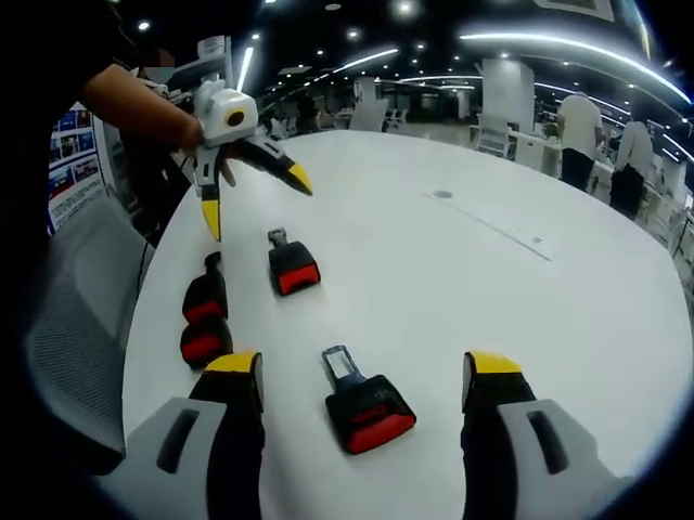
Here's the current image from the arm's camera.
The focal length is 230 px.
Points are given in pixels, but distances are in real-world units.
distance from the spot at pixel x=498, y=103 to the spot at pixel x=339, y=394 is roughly 551.2 centimetres
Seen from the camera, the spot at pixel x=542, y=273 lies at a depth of 24.0 centimetres.
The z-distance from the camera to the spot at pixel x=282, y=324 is 21.9 centimetres.
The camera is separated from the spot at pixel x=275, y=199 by 51.3 centimetres.
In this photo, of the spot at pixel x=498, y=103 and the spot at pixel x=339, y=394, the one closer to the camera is the spot at pixel x=339, y=394.
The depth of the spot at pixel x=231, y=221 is 44.4 centimetres.
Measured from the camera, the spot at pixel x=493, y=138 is 227.0 centimetres away.
